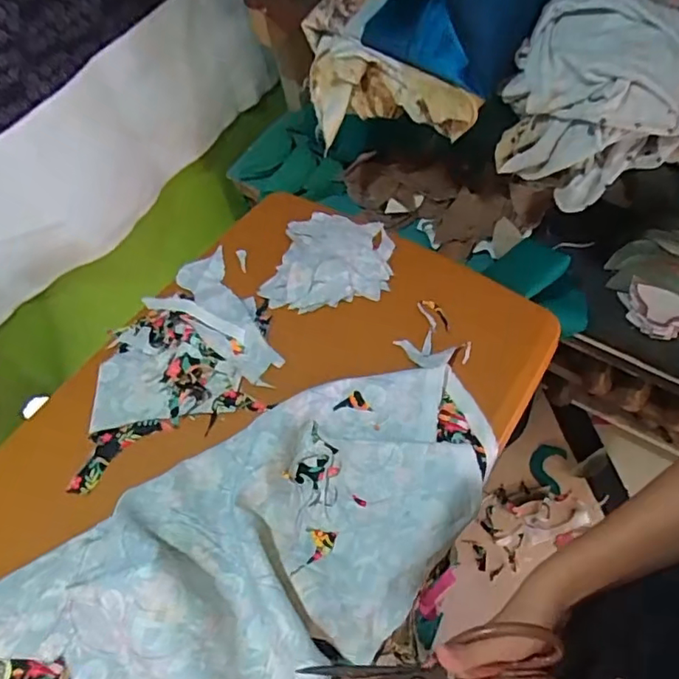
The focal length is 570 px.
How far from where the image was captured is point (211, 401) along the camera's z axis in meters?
0.681

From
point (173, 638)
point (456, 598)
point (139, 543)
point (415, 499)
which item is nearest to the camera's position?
point (173, 638)

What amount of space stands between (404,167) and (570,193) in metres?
0.359

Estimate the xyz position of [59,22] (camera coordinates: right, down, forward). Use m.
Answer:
(-0.352, -0.399, 0.785)

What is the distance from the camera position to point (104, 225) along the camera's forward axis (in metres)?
1.002

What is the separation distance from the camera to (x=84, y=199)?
95.7 cm

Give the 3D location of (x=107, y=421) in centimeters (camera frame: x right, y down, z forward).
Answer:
(-26.7, 9.8, 67.6)

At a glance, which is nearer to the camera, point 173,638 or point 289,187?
point 173,638

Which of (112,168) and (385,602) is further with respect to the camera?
(112,168)

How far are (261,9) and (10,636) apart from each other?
0.870 meters

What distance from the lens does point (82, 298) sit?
1024 millimetres

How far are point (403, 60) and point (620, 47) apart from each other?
0.238m

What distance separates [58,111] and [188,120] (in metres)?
0.220

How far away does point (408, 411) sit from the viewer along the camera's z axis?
63.3 cm

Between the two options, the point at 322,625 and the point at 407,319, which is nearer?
the point at 322,625

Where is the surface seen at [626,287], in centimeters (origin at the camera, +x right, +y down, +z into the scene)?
(42.2, -7.5, 81.2)

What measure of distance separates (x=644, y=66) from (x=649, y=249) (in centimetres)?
29.7

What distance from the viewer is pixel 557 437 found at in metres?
1.300

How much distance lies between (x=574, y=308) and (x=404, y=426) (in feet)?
1.073

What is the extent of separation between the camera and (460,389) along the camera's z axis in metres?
0.636

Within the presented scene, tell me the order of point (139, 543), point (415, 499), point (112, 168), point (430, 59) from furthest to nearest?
1. point (112, 168)
2. point (430, 59)
3. point (415, 499)
4. point (139, 543)

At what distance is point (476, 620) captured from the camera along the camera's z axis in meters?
1.128

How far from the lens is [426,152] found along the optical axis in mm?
924
